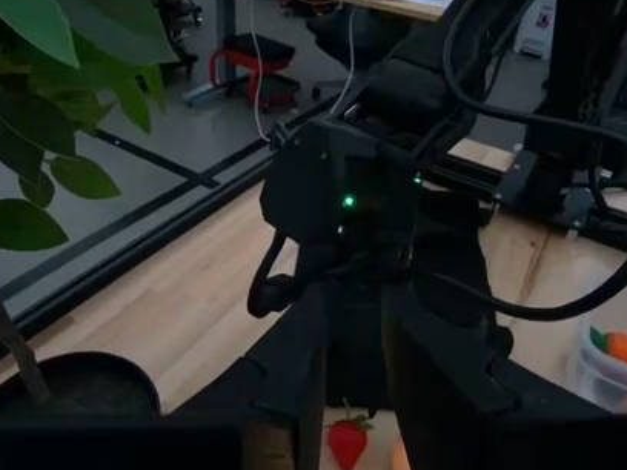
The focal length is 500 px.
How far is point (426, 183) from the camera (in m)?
0.770
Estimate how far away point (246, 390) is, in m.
0.064
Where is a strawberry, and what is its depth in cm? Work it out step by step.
Location: (346, 430)
Edge pixels: (342, 420), (360, 457)
Span in the image = √((360 - 342)² + (457 - 420)²) = 41 px
Actual span ≈ 3.2 cm
Distance = focal length × actual span / span in the image = 500 × 3.2 / 41 = 39.0 cm
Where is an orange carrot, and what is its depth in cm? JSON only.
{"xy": [623, 346], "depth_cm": 47.1}
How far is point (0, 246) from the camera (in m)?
0.168
